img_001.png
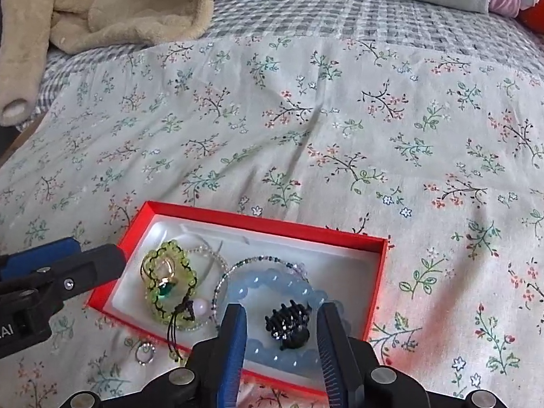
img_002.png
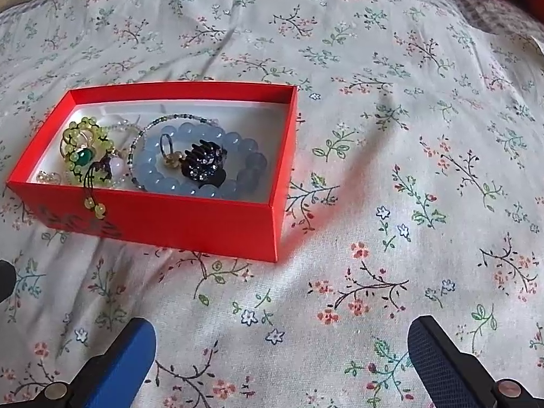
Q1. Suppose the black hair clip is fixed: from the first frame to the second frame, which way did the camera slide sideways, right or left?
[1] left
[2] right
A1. [2] right

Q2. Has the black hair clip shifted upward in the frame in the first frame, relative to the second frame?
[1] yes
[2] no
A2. [2] no

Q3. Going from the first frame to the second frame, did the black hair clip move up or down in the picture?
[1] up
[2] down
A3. [1] up

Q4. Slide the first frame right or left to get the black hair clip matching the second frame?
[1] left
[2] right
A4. [1] left

